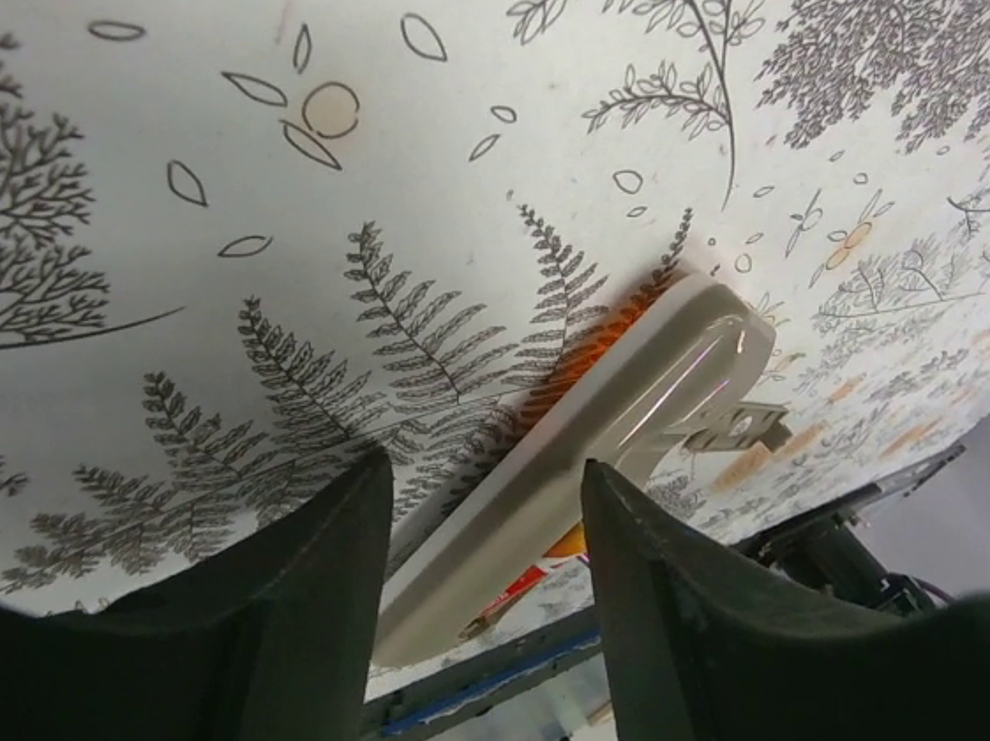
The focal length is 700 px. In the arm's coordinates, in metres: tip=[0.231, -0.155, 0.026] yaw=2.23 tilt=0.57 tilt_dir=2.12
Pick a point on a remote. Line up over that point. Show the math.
Remote: pixel (560, 473)
Where the gripper would land: (455, 431)
Gap right in the picture ≈ 0.015 m
Gap up in the picture ≈ -0.002 m
Picture right, in the arm's axes = (cos(yaw), sin(yaw)) = (cos(2.23), sin(2.23)) = (-0.612, 0.790)
Picture up, in the arm's axes = (-sin(yaw), cos(yaw)) = (-0.790, -0.612)
Move = gap right × picture right + gap up × picture up = 0.015 × (-0.612, 0.790) + (-0.002) × (-0.790, -0.612) = (-0.008, 0.013) m
New position = tip + move = (0.231, -0.155) + (-0.008, 0.013) = (0.223, -0.142) m
Length of the move = √((-0.008)² + 0.013²) = 0.015 m
Lined up to begin with (within 0.02 m)? 0.015 < 0.02, so yes
